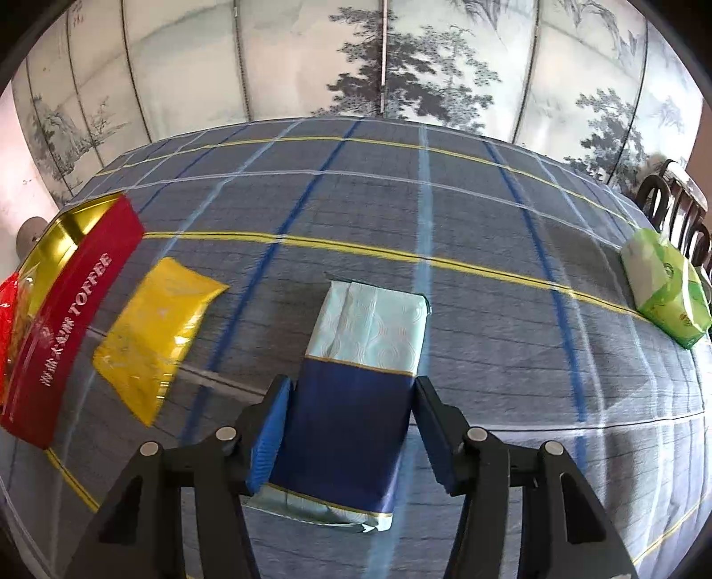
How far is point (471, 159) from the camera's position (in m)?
0.291

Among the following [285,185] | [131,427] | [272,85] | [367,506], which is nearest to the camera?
[367,506]

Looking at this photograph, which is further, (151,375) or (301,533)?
(151,375)

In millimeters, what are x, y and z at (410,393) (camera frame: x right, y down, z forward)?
(24, 34, 105)

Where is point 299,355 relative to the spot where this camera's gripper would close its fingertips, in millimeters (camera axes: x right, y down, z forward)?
(-27, -12, 7)

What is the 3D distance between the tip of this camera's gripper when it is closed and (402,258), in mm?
91

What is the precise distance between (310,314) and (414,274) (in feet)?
0.229

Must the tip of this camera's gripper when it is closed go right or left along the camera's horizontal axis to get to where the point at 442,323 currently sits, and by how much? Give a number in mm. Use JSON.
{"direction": "right", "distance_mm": 51}

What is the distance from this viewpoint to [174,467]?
0.192 feet

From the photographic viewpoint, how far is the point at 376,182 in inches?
9.39

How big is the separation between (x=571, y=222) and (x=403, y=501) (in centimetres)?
31.4

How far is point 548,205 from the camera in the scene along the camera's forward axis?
0.779 ft

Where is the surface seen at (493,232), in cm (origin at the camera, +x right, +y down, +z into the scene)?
(11.8, -6.2, 19.8)

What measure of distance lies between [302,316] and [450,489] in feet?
0.376

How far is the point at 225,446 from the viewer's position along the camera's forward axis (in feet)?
0.217

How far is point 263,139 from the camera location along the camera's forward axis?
0.330 meters

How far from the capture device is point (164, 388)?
0.119 metres

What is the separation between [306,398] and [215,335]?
0.242 feet

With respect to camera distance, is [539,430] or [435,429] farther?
[539,430]

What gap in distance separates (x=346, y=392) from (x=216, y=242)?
0.516 ft

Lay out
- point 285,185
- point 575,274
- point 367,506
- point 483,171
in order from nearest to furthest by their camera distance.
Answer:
point 367,506
point 575,274
point 285,185
point 483,171

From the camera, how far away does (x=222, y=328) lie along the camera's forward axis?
14.5 centimetres

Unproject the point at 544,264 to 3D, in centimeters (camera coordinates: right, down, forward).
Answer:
(15.6, -3.5, 17.9)

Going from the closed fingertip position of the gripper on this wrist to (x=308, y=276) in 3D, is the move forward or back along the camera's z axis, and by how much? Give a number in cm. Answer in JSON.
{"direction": "forward", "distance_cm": 3.9}

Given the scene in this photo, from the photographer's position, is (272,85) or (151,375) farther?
(272,85)

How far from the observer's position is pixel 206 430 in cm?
11.1

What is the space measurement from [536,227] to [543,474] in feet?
0.767
